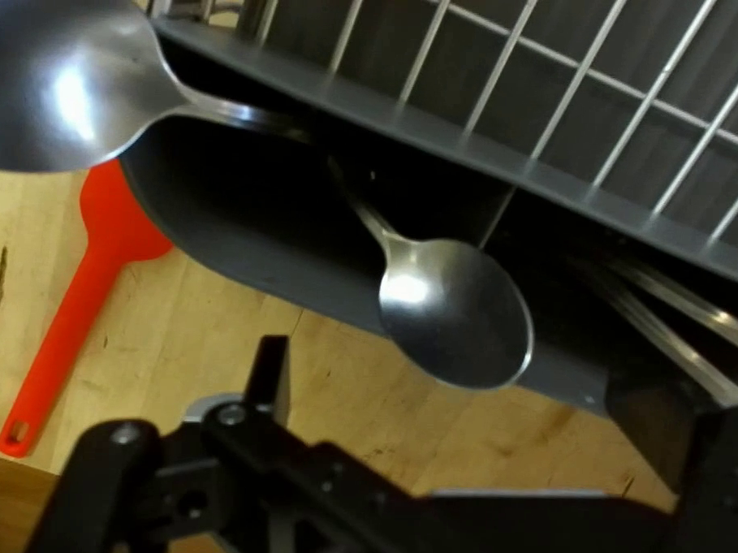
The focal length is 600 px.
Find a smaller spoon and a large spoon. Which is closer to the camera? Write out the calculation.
Smaller spoon: pixel (455, 312), depth: about 16.0 cm
Large spoon: pixel (14, 81), depth: about 11.1 cm
Depths: 11.1 < 16.0
Answer: large spoon
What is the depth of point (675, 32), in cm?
23.4
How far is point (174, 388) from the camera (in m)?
0.373
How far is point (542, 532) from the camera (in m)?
0.088
